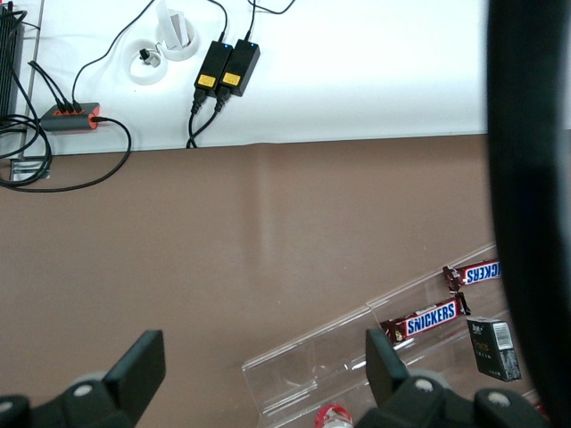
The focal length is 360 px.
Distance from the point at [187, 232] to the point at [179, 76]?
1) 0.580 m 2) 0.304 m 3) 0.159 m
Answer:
2)
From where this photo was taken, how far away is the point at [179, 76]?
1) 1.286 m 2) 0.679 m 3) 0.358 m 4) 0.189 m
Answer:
2)
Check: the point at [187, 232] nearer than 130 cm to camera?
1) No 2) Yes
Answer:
2)
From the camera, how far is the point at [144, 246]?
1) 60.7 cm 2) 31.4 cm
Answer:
1)
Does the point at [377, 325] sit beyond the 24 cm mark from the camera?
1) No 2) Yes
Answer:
2)
